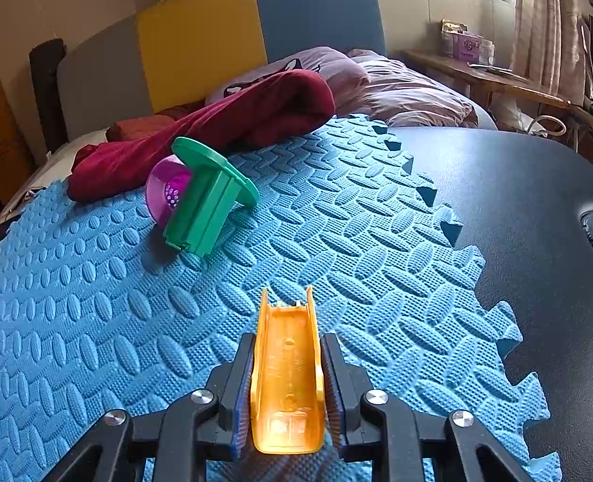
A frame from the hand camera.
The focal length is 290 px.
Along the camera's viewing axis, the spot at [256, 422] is 8.0 cm out.
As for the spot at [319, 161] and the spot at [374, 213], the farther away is the spot at [319, 161].
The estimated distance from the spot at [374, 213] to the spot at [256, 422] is 15.8 cm.
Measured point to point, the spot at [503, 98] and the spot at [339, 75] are 67.5 cm apart.
